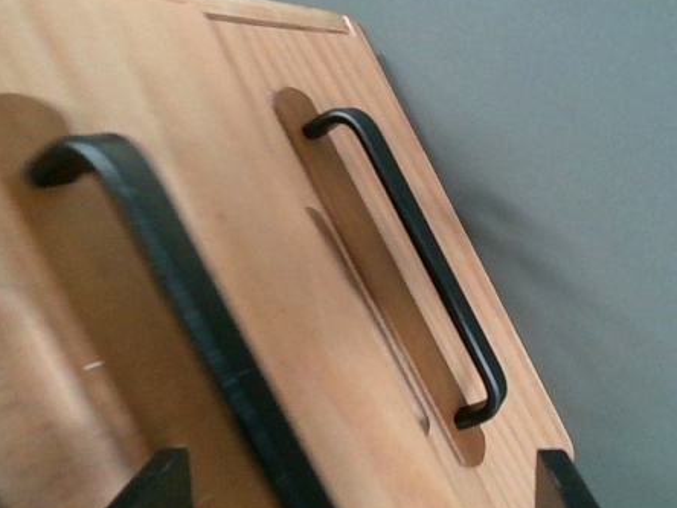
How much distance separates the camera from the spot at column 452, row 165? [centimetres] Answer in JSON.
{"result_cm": 39.7}

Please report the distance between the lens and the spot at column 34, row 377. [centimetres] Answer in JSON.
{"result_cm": 15.6}

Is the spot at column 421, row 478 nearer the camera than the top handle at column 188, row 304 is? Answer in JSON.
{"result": false}

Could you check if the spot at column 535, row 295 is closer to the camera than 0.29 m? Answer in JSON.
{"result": false}

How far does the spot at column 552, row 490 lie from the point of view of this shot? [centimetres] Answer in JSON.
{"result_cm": 11.7}

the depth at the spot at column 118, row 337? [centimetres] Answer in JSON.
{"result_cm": 16.7}

